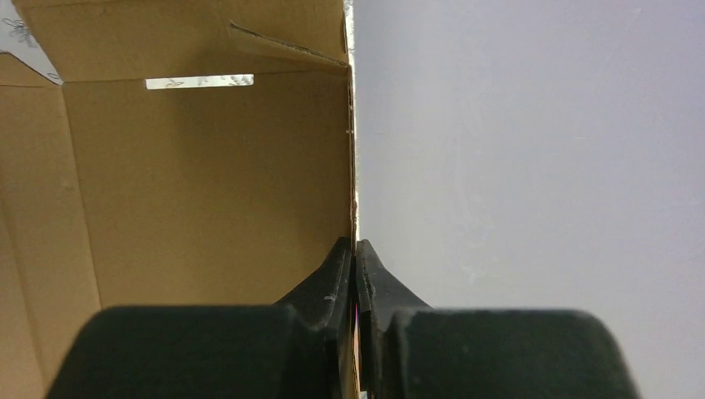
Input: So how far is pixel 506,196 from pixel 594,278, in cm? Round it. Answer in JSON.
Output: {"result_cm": 15}
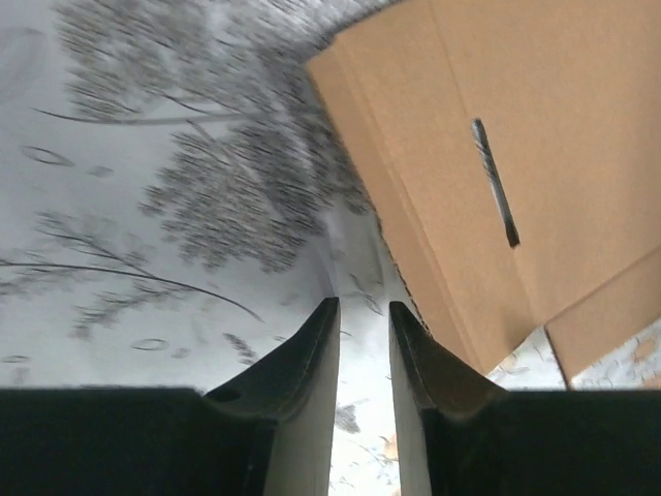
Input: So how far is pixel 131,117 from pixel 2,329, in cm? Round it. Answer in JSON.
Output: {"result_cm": 7}
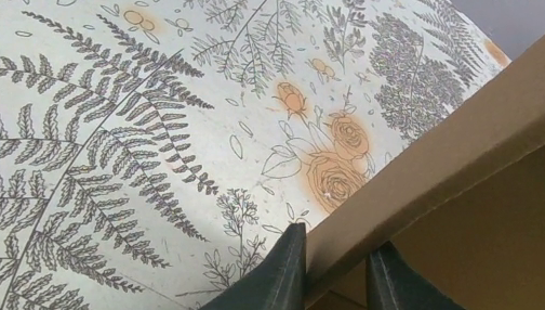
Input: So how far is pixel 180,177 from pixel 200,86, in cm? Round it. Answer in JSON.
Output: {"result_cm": 5}
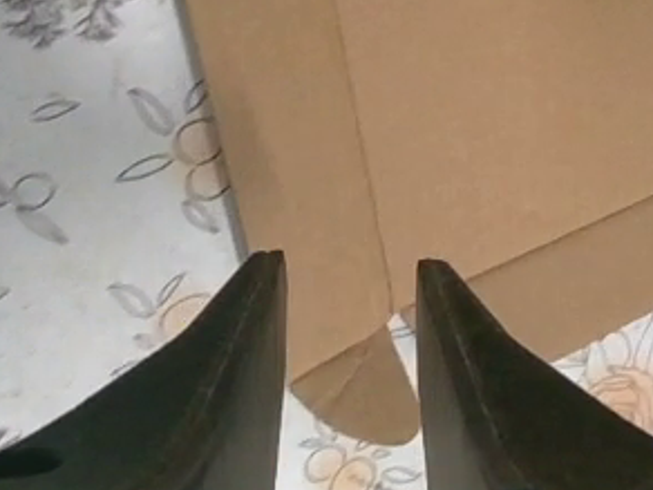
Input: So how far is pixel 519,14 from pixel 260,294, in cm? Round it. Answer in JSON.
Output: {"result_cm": 11}
